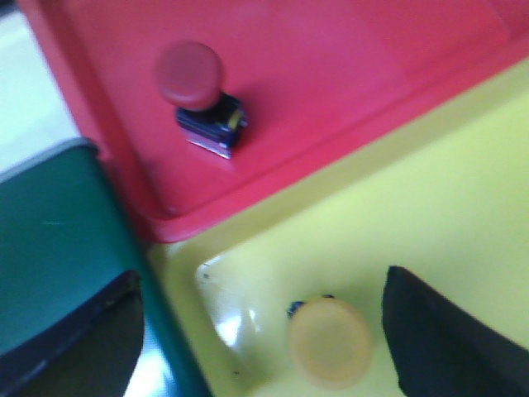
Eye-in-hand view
From the image, the width of the red button is estimated at 0.036 m.
The actual distance between the yellow tray at (431, 200) and the red tray at (326, 76) is close to 0.116 m.
In this photo, of the yellow tray at (431, 200) and the red button, the one closer to the camera is the red button.
